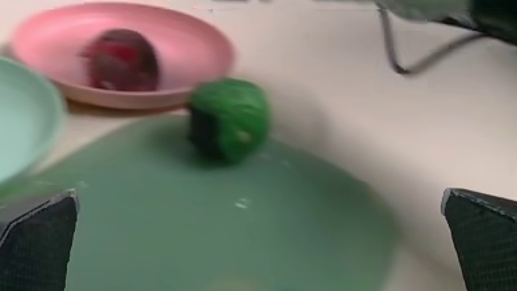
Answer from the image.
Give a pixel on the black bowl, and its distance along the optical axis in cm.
I can't spot any black bowl.
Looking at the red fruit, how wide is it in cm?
Roughly 5.2 cm
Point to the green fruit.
(229, 117)
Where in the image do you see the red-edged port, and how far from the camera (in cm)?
The camera can't see the red-edged port from here.
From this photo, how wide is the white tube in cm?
No white tube in view, so I can't say.
